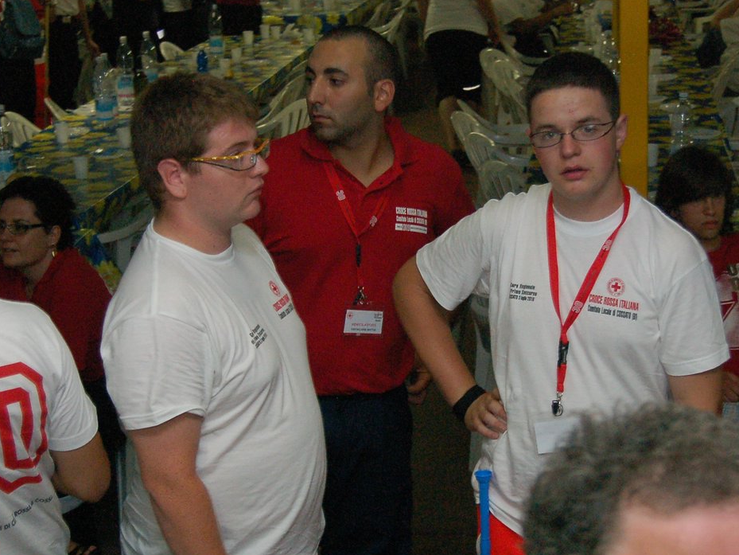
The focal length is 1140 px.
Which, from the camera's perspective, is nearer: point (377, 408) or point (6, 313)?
point (6, 313)

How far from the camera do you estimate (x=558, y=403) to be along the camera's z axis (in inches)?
81.3

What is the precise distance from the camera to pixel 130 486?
2.29m

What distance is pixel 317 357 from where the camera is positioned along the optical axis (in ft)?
8.93

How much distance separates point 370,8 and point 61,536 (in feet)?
29.2

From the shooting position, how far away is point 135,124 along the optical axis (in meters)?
2.11

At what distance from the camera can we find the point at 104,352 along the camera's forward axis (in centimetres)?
196

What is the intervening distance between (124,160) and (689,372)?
373 centimetres

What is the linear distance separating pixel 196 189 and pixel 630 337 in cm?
82

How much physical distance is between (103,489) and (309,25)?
743cm

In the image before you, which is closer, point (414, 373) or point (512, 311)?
point (512, 311)

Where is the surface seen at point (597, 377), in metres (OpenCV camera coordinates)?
(0.41, 0.18, 2.04)

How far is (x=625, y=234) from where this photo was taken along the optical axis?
2.06 m

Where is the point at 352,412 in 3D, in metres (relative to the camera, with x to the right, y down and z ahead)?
(-0.04, 0.33, 2.73)

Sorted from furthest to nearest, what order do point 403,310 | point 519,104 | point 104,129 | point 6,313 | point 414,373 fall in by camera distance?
point 519,104 → point 104,129 → point 414,373 → point 403,310 → point 6,313

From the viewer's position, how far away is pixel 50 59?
8.83m

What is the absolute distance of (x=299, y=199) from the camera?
2748mm

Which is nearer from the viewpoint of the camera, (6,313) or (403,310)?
(6,313)

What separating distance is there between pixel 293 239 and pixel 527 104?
77cm

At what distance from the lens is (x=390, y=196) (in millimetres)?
2789

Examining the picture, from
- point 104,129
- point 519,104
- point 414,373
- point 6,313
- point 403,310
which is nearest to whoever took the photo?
point 6,313

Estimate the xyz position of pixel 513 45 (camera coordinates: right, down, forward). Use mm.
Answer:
(1169, -1877, 9272)

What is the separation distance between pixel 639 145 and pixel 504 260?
1.22 metres
